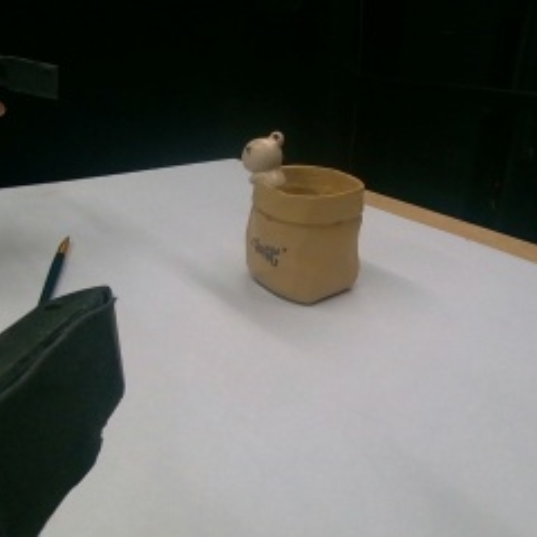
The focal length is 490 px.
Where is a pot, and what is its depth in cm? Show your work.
Location: (305, 236)
Edge pixels: (249, 220), (361, 215)
Apparent size = √((361 − 249)² + (220 − 215)²) = 112 px
Physical size ≈ 7.7 cm
Depth = focal length × physical size / apparent size = 490 × 7.7 / 112 = 33.7 cm
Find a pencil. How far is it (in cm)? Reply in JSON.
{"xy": [52, 269], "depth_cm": 35.4}
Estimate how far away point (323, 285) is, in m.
0.328
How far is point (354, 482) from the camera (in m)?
0.199
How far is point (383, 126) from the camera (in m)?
1.578
